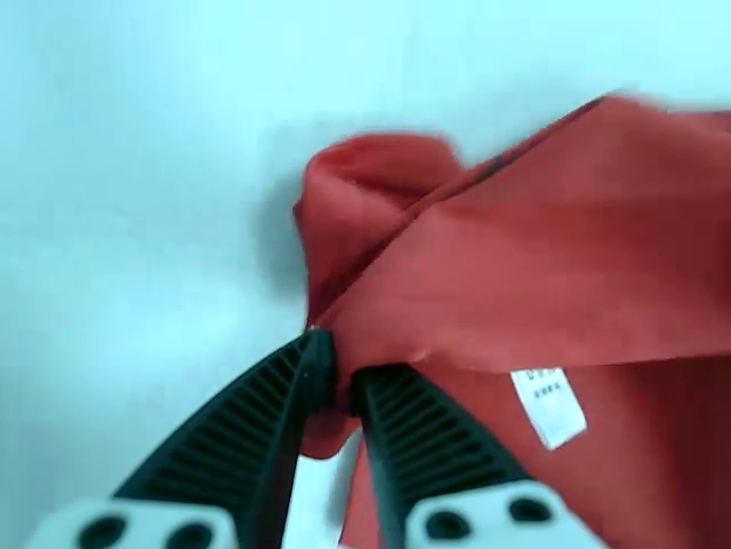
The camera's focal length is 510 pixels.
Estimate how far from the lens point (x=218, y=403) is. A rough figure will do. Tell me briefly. Measured from the camera, point (x=218, y=403) is 10 centimeters away.
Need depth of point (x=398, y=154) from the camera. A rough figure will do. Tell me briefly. Looking through the camera, point (x=398, y=154) is about 15 centimeters away.
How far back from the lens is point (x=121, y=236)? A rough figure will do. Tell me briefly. Point (x=121, y=236) is at a depth of 18 centimeters.
